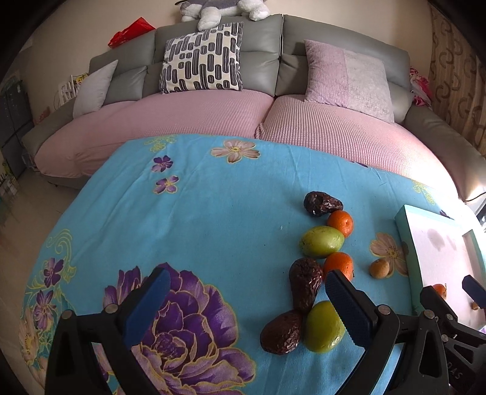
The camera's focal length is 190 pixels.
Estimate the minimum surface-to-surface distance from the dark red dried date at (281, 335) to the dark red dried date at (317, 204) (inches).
4.9
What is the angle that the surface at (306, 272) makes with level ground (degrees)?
21
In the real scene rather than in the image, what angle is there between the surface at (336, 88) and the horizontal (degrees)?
59
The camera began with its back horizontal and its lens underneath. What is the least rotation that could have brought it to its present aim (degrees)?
44
